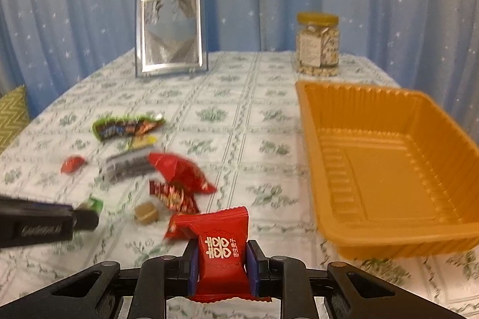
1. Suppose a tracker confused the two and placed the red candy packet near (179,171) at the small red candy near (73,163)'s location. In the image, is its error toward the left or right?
left
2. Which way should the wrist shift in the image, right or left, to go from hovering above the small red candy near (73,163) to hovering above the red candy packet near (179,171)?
right
